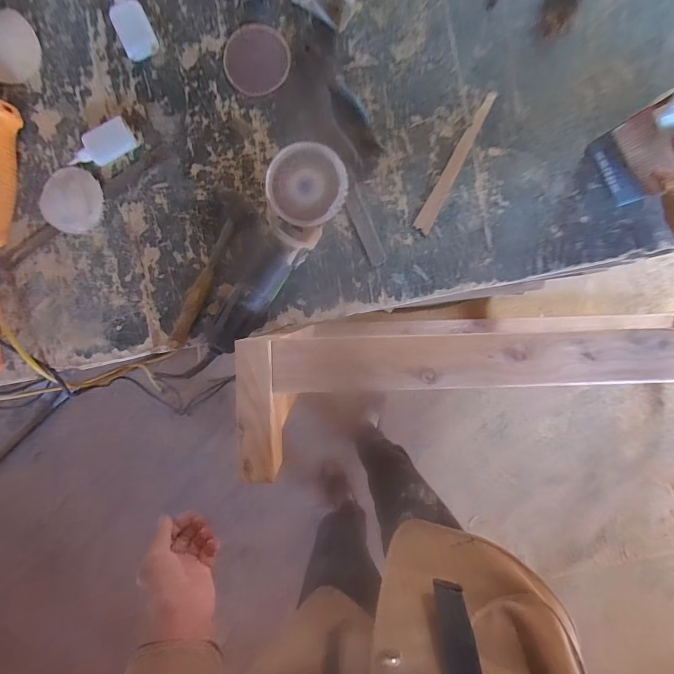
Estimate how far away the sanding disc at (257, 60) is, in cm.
51.6
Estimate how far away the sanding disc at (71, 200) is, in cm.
52.7
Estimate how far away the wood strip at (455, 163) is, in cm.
52.1
